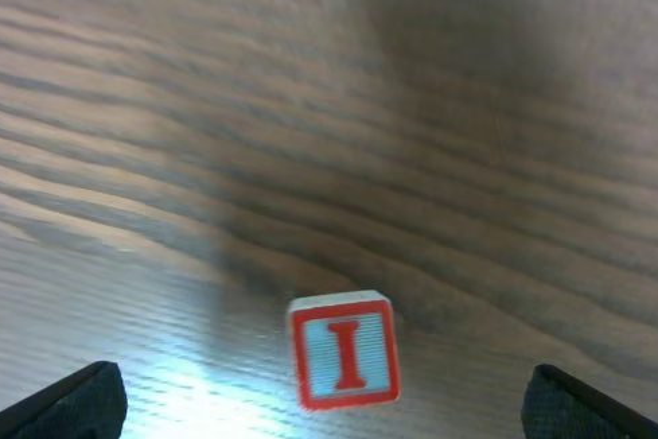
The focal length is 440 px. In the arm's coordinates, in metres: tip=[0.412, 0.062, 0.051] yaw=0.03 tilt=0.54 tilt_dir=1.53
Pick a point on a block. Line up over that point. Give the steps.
Block: at (346, 358)
Going straight down, the gripper lands at: (312, 359)
Gap right in the image ≈ 0.009 m
Gap up in the image ≈ 0.001 m
Image right, in the arm's axes = (cos(yaw), sin(yaw)) = (cos(0.03), sin(0.03)) = (1.000, 0.030)
Image up, in the arm's axes = (-sin(yaw), cos(yaw)) = (-0.030, 1.000)
Move = gap right · image right + gap up · image up = 0.009 · (1.000, 0.030) + 0.001 · (-0.030, 1.000) = (0.009, 0.001) m
New position = tip + move = (0.412, 0.062) + (0.009, 0.001) = (0.421, 0.063) m
Length of the move = √(0.009² + 0.001²) = 0.009 m
Already lined up (within 0.02 m)? 0.009 < 0.02, so yes
